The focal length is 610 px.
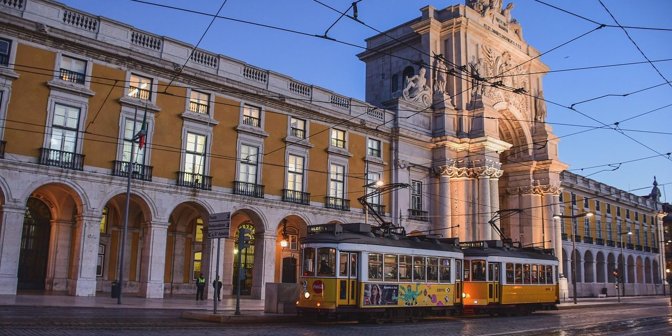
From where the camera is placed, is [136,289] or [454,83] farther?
[454,83]

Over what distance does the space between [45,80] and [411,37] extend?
27.1 meters

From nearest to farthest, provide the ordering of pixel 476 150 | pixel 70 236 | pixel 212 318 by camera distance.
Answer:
pixel 212 318
pixel 70 236
pixel 476 150

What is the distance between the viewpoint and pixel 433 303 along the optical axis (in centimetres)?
2156

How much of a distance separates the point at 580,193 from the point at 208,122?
43945mm

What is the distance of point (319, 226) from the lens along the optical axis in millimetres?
19875

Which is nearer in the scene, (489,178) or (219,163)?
(219,163)

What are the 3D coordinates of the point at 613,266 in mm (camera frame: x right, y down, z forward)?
(29463, 10433, 64250)

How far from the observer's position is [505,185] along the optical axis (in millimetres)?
49594

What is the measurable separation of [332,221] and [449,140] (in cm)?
1015

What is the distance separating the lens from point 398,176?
122 ft

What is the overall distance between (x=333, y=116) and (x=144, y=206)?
11931 millimetres

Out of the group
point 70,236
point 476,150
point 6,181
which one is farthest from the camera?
point 476,150

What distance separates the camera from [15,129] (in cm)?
2289

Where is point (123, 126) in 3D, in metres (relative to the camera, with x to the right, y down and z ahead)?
(-9.08, -1.78, 25.91)

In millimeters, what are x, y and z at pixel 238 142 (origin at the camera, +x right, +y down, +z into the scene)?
(-4813, -1277, 29797)

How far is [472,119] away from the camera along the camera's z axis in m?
40.5

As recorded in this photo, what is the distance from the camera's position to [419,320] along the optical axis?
70.3ft

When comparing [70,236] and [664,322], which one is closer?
[664,322]

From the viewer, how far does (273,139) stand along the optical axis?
31.3 metres

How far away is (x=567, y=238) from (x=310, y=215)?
33219 millimetres

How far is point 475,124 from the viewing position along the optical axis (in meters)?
40.2

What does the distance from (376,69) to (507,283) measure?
85.3 feet
